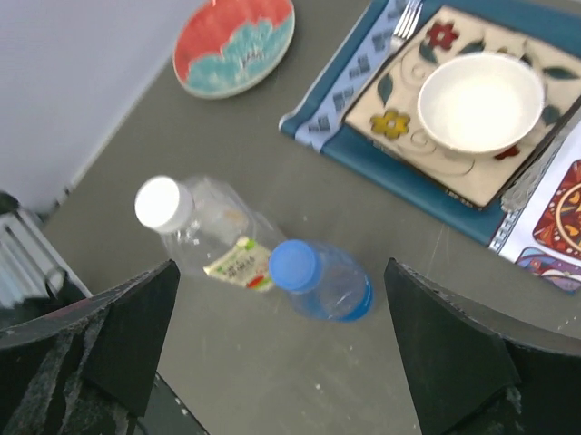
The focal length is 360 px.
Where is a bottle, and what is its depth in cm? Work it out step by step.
Location: (216, 239)
Edge pixels: (196, 275), (218, 181)
Size in the image = √((218 − 196)² + (275 − 181)²) = 97 px
Physical size ≈ 8.6 cm
Depth = focal length × physical size ÷ size in the image = 360 × 8.6 ÷ 97 = 31.9 cm
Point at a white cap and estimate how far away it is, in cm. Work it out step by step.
Location: (164, 201)
Edge pixels: (139, 191), (188, 220)
Size in the image = √((188 − 139)² + (220 − 191)²) = 57 px
Physical size ≈ 4.3 cm
Depth = focal length × physical size ÷ size in the image = 360 × 4.3 ÷ 57 = 27.2 cm
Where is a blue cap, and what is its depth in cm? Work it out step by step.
Location: (295, 266)
Edge pixels: (269, 266), (321, 266)
Size in the image = 321 − 269 = 52 px
Physical size ≈ 3.4 cm
Depth = focal length × physical size ÷ size in the image = 360 × 3.4 ÷ 52 = 23.5 cm
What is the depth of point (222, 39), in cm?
60.0
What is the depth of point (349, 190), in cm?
46.1
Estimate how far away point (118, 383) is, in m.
0.098
